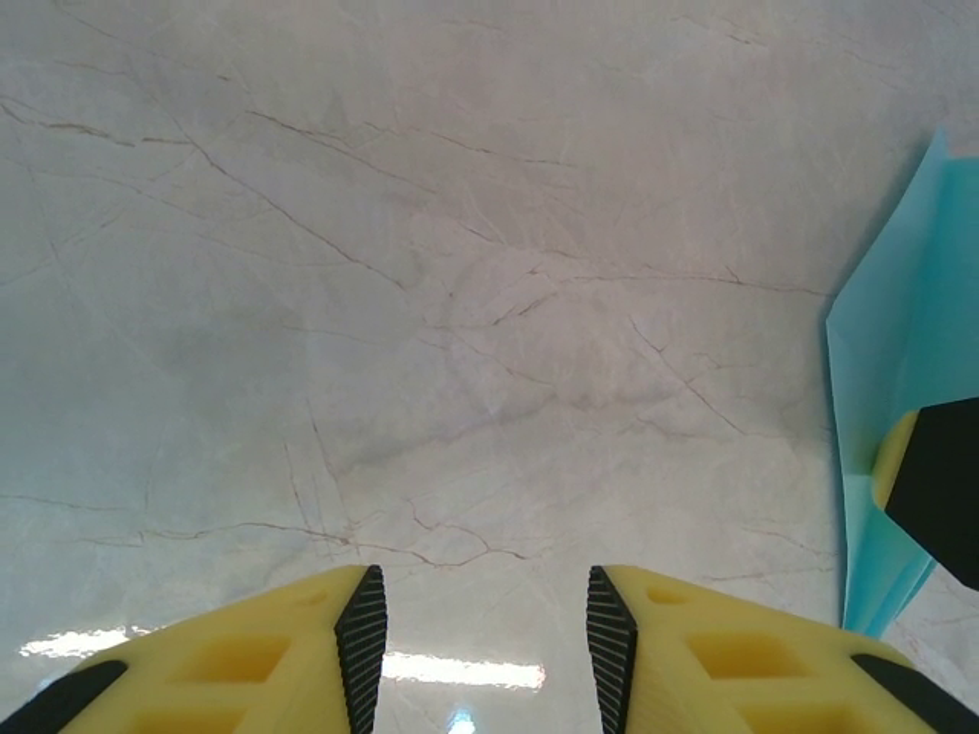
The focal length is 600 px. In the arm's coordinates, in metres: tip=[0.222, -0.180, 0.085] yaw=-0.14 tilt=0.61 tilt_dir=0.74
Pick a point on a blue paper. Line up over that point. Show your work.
Blue paper: at (903, 324)
Spot straight below the gripper: (375, 505)
Offset right in the image ≈ 0.205 m
Offset up in the image ≈ 0.051 m
Image right, in the arm's axes = (cos(yaw), sin(yaw)) = (cos(-0.14), sin(-0.14)) = (0.990, -0.140)
Image up, in the arm's axes = (-sin(yaw), cos(yaw)) = (0.140, 0.990)
Move = offset right × image right + offset up × image up = 0.205 × (0.990, -0.140) + 0.051 × (0.140, 0.990) = (0.210, 0.022) m
New position = tip + move = (0.222, -0.180) + (0.210, 0.022) = (0.432, -0.158) m
Length of the move = √(0.210² + 0.022²) = 0.211 m
Already lined up (within 0.02 m)? 0.211 ≥ 0.02, so no
